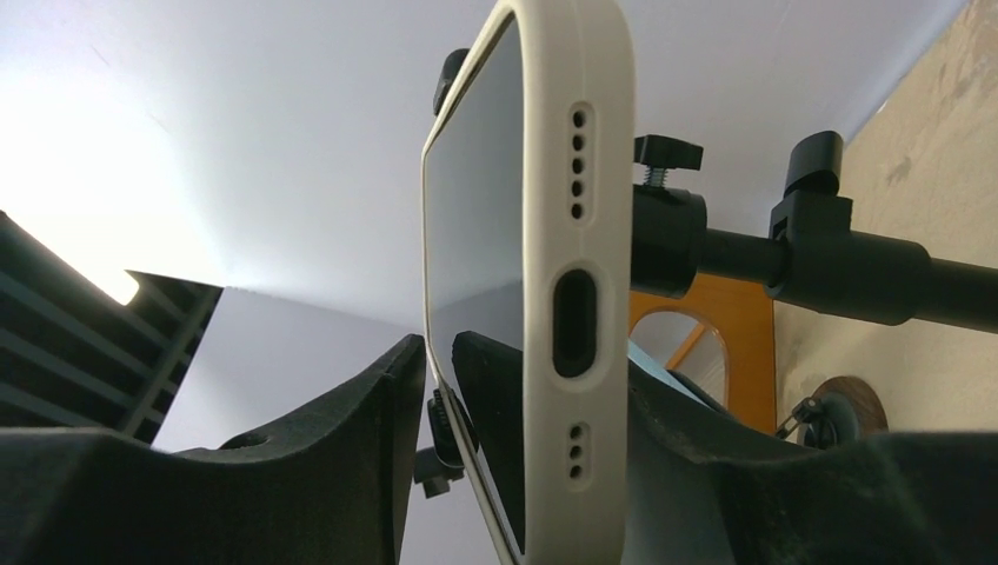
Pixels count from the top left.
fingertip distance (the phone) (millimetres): 104
